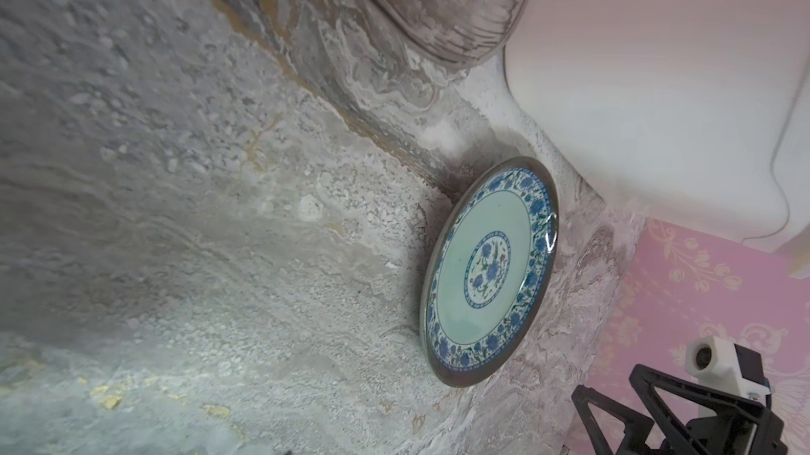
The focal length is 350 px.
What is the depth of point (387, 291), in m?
0.184
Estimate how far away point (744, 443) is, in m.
0.212
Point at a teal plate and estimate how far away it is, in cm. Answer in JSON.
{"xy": [489, 269], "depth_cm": 25.0}
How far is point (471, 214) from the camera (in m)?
0.212
